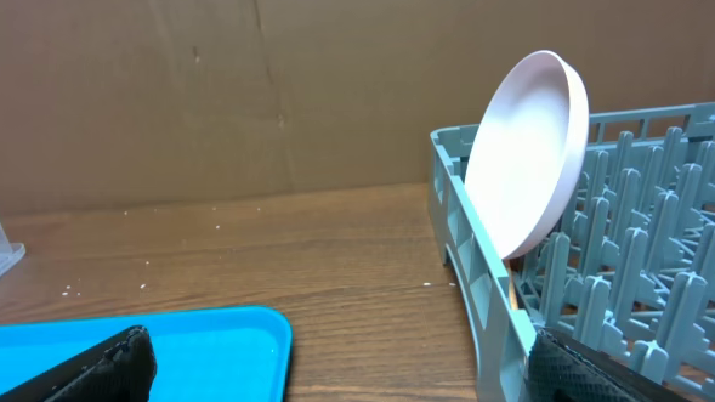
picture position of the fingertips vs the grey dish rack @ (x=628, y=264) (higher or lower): Lower.
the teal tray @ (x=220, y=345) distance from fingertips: 29.7 centimeters.
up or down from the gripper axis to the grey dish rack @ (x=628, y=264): Down.
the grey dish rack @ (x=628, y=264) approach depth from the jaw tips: 16.5 centimeters.
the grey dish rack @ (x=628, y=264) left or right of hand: Right.
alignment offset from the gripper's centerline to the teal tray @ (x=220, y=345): Left 11.0 centimeters / down 19.3 centimeters.
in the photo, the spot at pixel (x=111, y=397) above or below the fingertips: Below.
